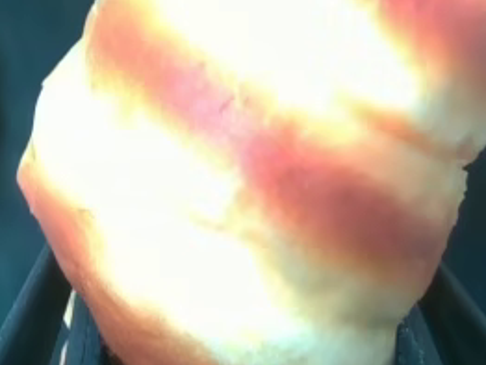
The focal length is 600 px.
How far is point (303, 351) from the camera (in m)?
0.08
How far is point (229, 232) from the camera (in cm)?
7.1
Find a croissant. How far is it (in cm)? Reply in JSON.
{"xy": [282, 171], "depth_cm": 6.9}
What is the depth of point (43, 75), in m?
0.22
